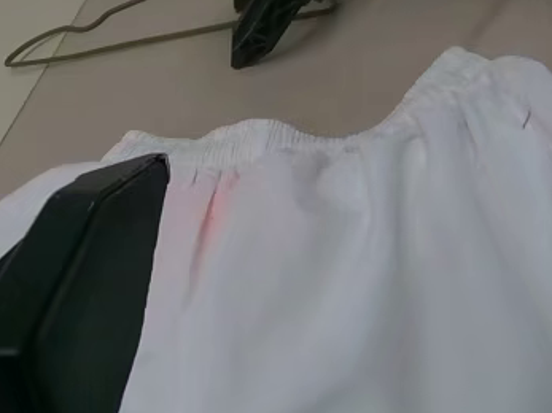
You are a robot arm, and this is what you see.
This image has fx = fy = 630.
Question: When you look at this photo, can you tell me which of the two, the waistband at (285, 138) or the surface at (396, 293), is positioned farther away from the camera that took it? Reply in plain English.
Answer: I think the waistband at (285, 138).

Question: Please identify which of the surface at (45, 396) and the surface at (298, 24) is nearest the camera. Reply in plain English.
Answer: The surface at (45, 396) is nearer the lens.

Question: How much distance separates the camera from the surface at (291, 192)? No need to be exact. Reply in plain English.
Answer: Its depth is about 31 cm.

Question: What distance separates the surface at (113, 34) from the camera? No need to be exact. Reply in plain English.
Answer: I'd say 50 cm.

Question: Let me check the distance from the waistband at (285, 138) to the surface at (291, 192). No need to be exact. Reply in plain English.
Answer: I'd say 4 cm.

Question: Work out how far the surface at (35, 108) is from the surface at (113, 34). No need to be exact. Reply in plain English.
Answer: My estimate is 9 cm.

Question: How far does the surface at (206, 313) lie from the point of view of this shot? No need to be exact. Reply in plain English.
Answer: Approximately 29 cm.

